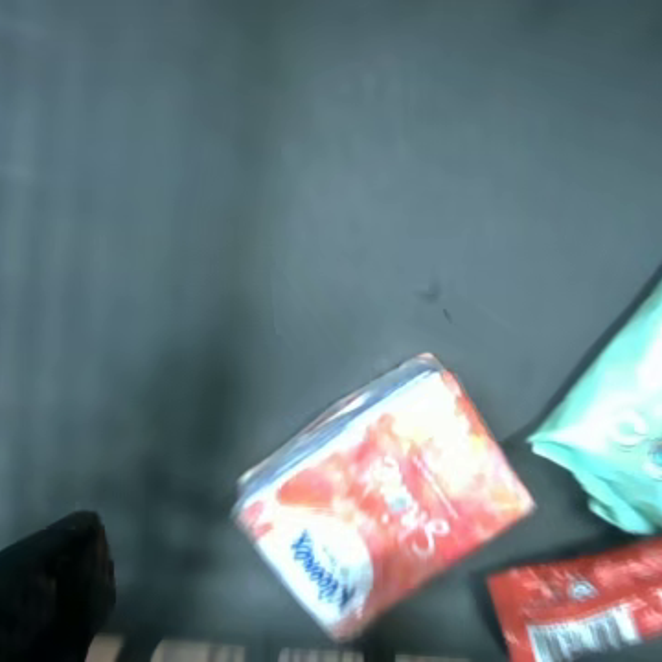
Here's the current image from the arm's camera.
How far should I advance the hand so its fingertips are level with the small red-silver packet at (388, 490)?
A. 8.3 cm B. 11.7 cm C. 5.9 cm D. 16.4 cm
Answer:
C.
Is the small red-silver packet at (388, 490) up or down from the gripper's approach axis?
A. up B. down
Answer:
B.
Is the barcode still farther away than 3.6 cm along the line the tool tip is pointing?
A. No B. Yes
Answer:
B.
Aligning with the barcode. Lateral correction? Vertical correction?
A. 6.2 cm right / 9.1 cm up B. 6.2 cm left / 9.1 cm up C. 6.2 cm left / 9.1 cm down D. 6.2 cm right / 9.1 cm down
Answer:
D.
